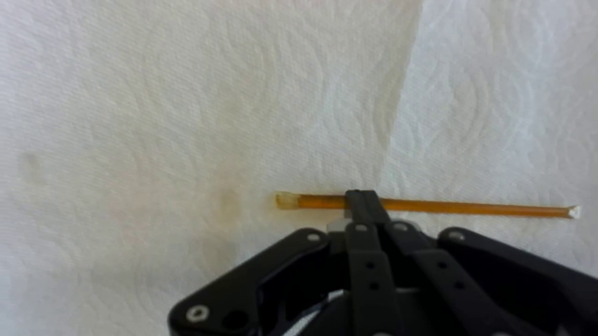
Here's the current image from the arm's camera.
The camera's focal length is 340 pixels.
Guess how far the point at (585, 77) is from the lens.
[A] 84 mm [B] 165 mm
[B]
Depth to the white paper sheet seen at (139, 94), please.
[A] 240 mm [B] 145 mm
[B]
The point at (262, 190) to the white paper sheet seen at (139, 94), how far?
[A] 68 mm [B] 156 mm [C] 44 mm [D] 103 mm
[A]
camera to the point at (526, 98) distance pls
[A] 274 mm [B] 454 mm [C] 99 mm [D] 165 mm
[D]
